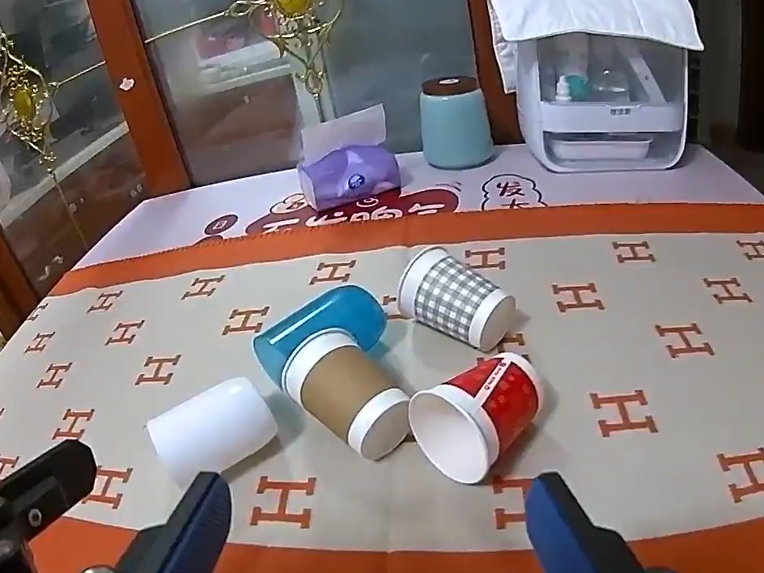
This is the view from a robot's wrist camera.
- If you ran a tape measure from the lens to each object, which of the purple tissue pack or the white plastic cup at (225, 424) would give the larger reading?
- the purple tissue pack
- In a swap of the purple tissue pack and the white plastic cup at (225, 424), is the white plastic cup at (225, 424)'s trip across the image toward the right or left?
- right
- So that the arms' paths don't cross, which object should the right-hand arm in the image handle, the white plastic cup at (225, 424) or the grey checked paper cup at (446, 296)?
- the grey checked paper cup
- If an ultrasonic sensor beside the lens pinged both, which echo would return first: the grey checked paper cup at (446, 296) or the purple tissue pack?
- the grey checked paper cup
